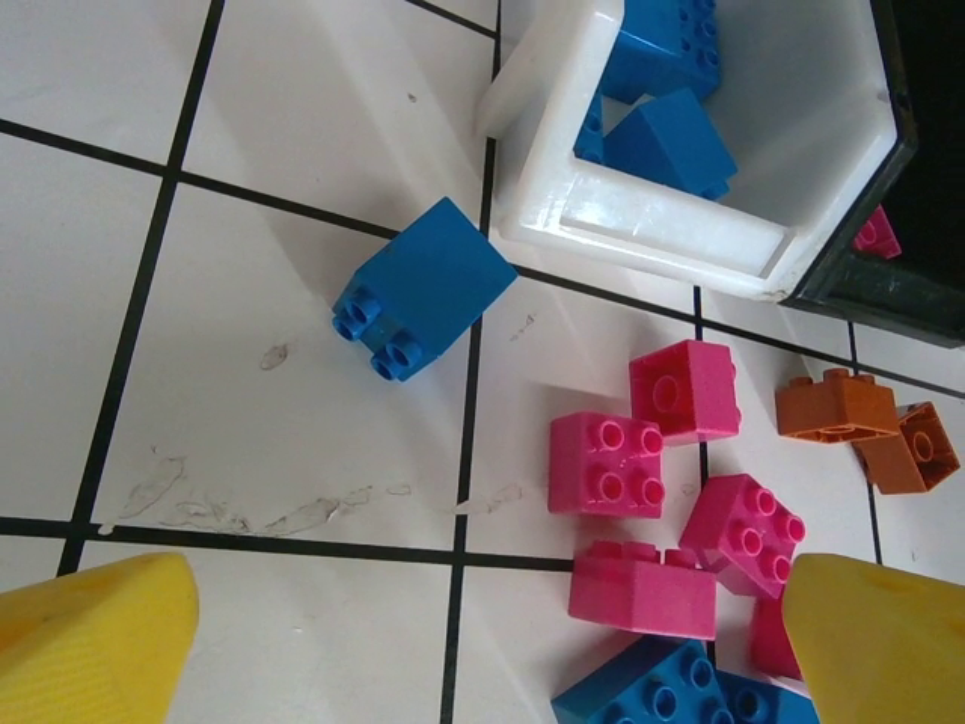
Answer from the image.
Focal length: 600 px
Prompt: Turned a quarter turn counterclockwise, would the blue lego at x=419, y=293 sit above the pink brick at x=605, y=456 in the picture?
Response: No

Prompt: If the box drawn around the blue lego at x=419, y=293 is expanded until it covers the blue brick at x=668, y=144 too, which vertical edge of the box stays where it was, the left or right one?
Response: Left

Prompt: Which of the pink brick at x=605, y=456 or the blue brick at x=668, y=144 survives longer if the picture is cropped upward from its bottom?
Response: The blue brick

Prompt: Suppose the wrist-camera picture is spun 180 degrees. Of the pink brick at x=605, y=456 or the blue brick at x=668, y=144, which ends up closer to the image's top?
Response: The pink brick

